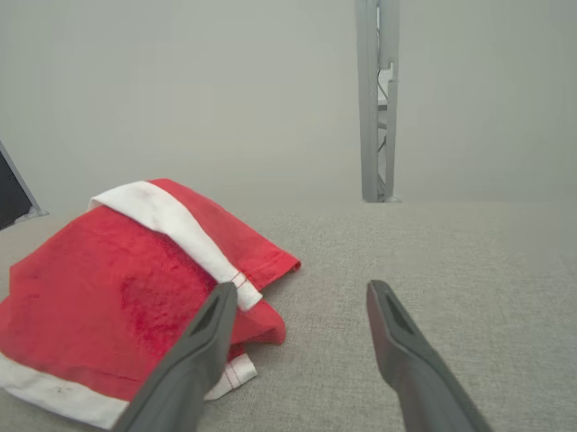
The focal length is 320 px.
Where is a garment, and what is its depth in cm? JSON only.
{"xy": [112, 285], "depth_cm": 15.9}
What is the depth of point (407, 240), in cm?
31.6
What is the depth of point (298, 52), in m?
0.593
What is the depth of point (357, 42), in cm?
56.5
